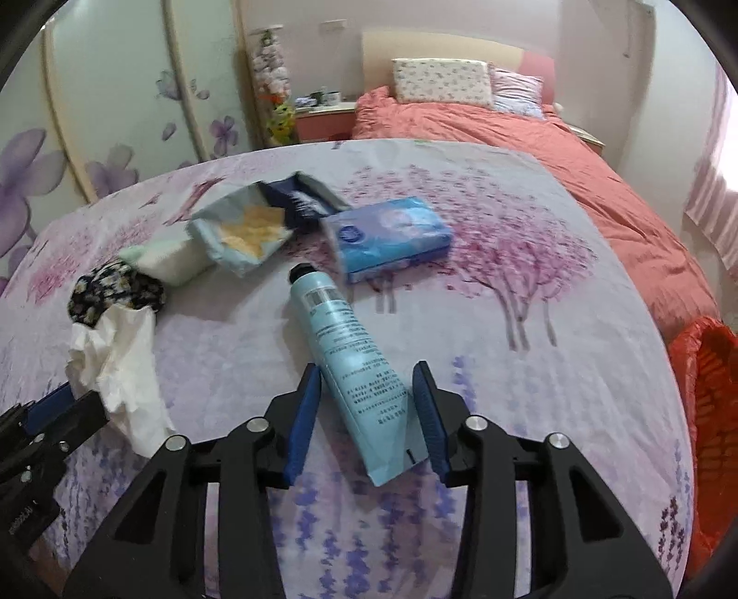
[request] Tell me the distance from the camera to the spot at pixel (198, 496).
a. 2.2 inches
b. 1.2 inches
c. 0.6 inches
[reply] a. 2.2 inches
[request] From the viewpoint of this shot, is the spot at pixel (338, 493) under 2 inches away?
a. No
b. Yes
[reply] a. No
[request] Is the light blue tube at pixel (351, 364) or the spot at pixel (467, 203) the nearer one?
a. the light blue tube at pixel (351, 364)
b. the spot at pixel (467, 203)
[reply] a. the light blue tube at pixel (351, 364)
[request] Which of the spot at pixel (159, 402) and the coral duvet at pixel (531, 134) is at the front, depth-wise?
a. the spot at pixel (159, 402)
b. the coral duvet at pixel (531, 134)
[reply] a. the spot at pixel (159, 402)
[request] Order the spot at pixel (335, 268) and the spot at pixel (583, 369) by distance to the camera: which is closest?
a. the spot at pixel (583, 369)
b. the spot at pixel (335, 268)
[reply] a. the spot at pixel (583, 369)
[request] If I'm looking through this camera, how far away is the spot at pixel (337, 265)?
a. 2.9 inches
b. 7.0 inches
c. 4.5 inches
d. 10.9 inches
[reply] b. 7.0 inches
